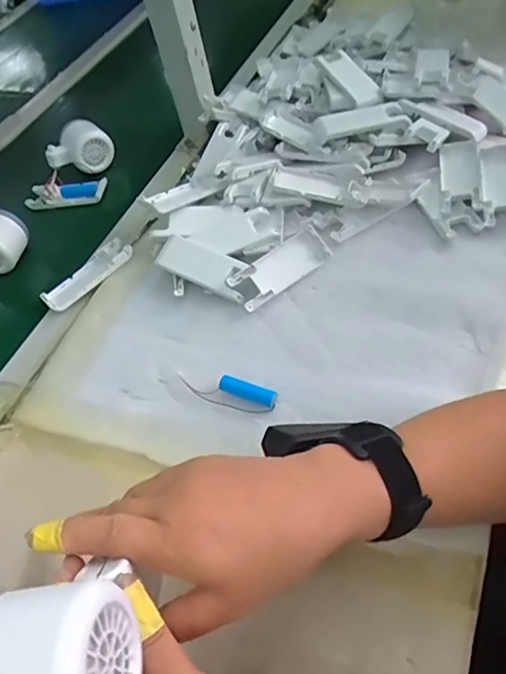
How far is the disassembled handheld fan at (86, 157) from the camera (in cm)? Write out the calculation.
Opposite edges: (88, 120), (52, 209)
Physical span ≈ 12.3 cm
Apparent span = √((88 - 52)² + (209 - 120)²) = 96 px
Focal length ≈ 530 px
Depth = focal length · physical span / apparent span = 530 · 12.3 / 96 = 67.9 cm
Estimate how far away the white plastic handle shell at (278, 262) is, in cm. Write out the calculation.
Opposite edges: (240, 293), (323, 238)
Physical span ≈ 9.8 cm
Apparent span = √((323 - 240)² + (293 - 238)²) = 100 px
Depth = focal length · physical span / apparent span = 530 · 9.8 / 100 = 51.9 cm
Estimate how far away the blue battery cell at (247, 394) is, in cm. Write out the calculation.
Opposite edges: (219, 380), (275, 401)
Physical span ≈ 5.2 cm
Apparent span = √((275 - 219)² + (401 - 380)²) = 60 px
Depth = focal length · physical span / apparent span = 530 · 5.2 / 60 = 45.9 cm
